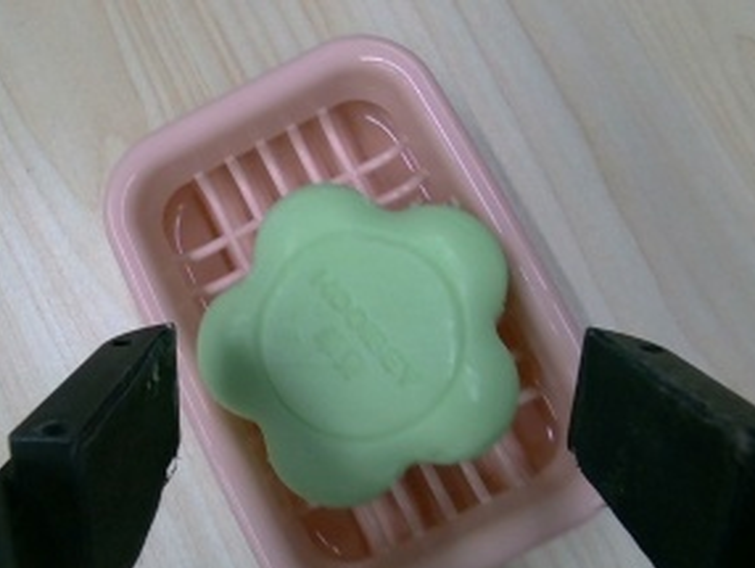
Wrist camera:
**Question:** Disregarding distance from the camera, which is smaller: the pink soap dish at (344, 120) or the green flower-shaped soap bar?
**Answer:** green flower-shaped soap bar

**Question:** With respect to the image's vertical axis, is the pink soap dish at (344, 120) displaced down or up from the green flower-shaped soap bar?
**Answer:** up

